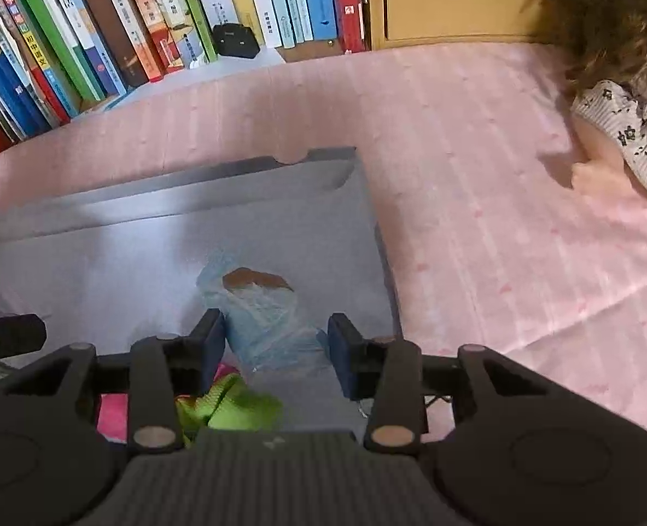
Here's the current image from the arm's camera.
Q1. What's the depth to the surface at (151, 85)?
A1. That's 33.1 centimetres.

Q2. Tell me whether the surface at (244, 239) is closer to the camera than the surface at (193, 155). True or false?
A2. True.

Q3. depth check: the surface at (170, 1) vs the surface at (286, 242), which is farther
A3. The surface at (170, 1), I'd say.

